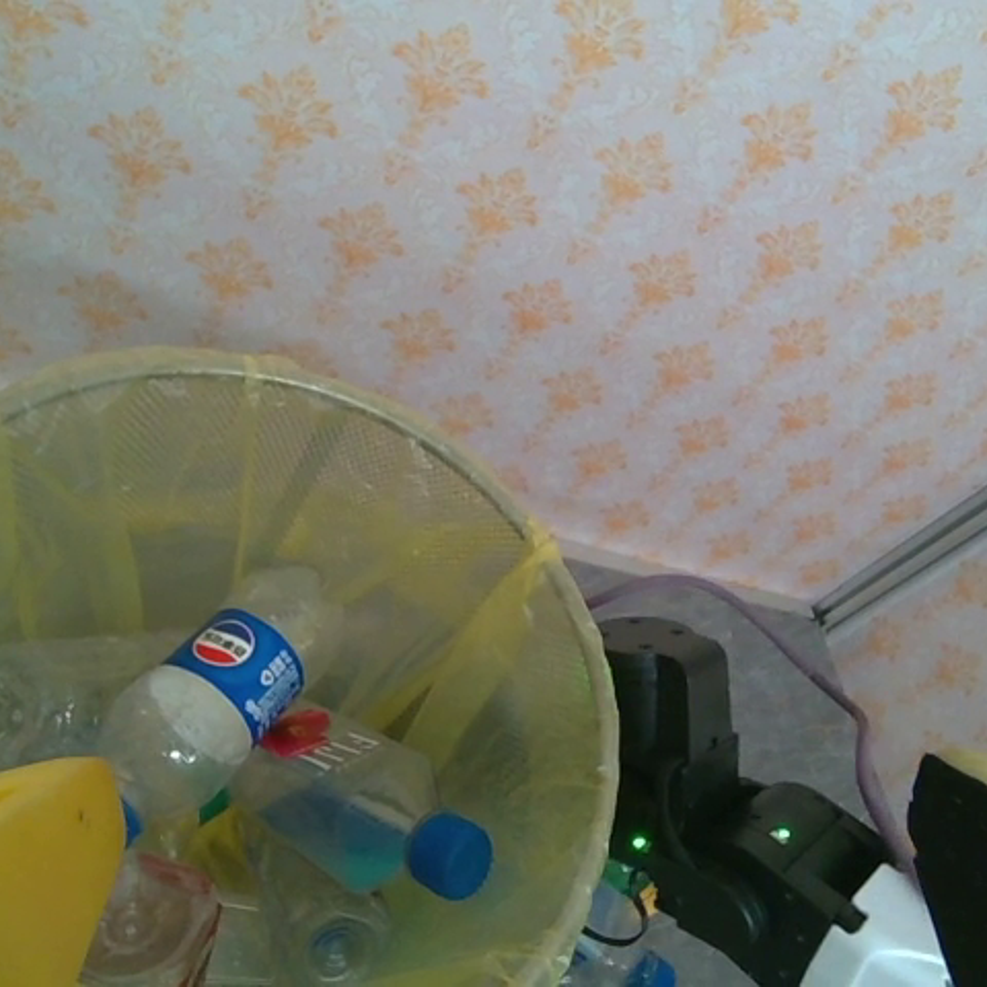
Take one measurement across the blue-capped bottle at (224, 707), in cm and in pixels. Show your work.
True size ≈ 5.2 cm
Endpoints: (173, 657), (258, 741)
Size in the image = sqrt((258 - 173)^2 + (741 - 657)^2) = 120 px
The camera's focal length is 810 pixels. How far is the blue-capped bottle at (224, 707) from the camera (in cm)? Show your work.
Depth = focal length * true size / size in the image = 810 * 5.2 / 120 = 35.1 cm
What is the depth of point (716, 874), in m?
0.354
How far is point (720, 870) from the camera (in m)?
0.355
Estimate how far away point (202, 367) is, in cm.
32.7
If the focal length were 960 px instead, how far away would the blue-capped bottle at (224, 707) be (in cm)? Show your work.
Depth = focal length * true size / size in the image = 960 * 5.2 / 120 = 41.6 cm
